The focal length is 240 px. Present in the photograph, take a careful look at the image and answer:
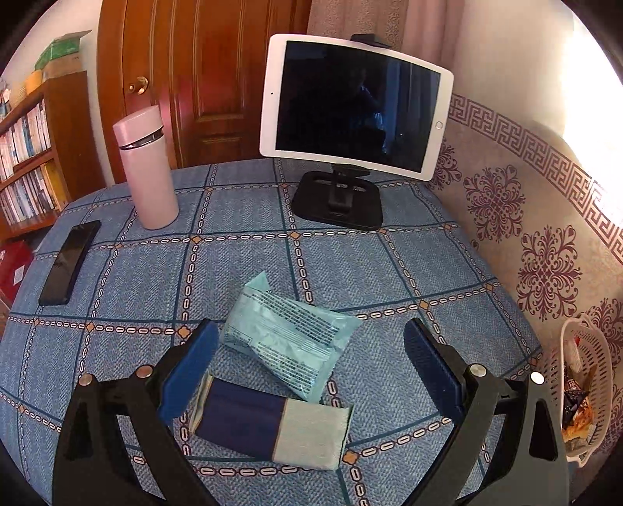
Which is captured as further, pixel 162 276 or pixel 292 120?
pixel 292 120

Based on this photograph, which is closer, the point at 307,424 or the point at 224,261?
the point at 307,424

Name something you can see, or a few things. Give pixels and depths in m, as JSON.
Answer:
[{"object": "pale-teal plastic snack packet", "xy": [288, 343], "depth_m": 0.177}, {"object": "blue-patterned table", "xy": [389, 280], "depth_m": 0.269}, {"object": "navy-and-grey wrapped packet", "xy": [273, 428], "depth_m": 0.137}]

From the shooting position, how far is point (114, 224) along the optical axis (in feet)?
0.95

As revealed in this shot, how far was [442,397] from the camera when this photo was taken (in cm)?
6.5

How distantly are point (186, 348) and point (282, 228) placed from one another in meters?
0.24

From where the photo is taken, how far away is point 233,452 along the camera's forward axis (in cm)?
12.9

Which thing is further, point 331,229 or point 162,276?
point 331,229

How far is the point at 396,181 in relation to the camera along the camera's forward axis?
0.43m

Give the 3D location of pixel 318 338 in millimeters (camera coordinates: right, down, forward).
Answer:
(7, 67, 185)

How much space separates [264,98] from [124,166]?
0.641ft

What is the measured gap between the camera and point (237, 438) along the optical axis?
128mm

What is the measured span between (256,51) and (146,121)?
0.64 metres

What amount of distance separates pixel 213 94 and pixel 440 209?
0.79 metres

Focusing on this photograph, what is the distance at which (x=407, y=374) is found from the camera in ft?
0.61

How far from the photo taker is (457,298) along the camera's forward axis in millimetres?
255

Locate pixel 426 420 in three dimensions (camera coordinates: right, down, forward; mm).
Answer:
(103, 145, 154)

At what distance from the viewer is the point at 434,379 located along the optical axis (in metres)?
0.07
